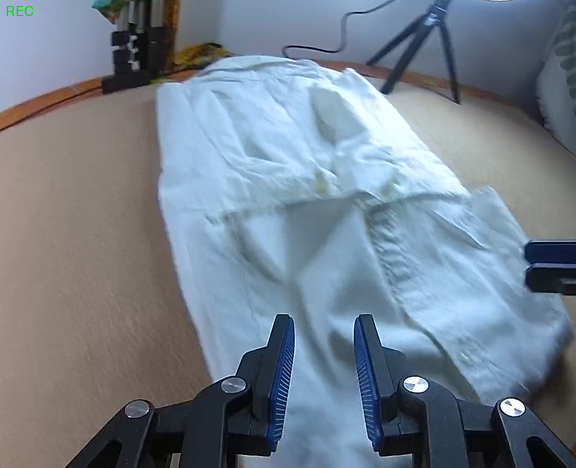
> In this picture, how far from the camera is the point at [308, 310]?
The depth is 15.9 centimeters.
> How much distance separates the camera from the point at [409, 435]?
The camera is 5.9 centimeters from the point at [409, 435].
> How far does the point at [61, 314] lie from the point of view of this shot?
Roughly 14.4 centimeters from the viewpoint.
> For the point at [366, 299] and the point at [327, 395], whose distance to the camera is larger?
The point at [366, 299] is the farther one.
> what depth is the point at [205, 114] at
26.6 centimeters from the camera.
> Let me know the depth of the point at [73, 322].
It's 14.3 centimeters away.
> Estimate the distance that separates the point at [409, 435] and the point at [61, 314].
~17.9 centimeters
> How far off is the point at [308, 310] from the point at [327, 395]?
I get 4.5 centimeters.
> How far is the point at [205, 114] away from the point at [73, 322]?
They're about 20.2 centimeters apart.
